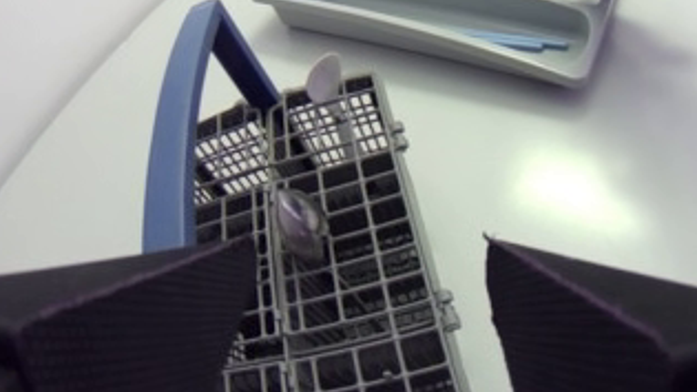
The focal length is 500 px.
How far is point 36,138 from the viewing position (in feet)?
1.983

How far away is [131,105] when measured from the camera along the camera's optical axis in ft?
1.833

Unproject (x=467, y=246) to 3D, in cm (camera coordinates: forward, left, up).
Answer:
(35.0, -8.4, -3.8)

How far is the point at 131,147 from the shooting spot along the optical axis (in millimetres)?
517

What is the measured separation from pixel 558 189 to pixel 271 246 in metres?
0.220

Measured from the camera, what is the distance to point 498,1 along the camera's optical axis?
1.415 ft

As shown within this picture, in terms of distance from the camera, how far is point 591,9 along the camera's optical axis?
0.385 meters

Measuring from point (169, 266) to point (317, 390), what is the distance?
149mm

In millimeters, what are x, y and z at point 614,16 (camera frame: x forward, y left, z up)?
(417, -259, 169)

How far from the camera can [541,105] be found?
0.393 meters

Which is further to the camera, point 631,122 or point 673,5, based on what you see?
point 673,5

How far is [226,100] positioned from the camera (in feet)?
1.669

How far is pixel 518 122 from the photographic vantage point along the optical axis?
0.390 meters

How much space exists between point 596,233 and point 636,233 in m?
0.030

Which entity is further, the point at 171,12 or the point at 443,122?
the point at 171,12

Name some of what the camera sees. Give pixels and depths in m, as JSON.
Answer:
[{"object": "basket", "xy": [348, 311], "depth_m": 0.228}, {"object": "spoon", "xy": [321, 87], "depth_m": 0.288}]

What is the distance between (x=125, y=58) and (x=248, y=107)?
42.2 centimetres

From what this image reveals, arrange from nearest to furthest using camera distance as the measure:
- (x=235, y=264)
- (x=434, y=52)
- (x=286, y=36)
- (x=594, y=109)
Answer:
1. (x=235, y=264)
2. (x=594, y=109)
3. (x=434, y=52)
4. (x=286, y=36)
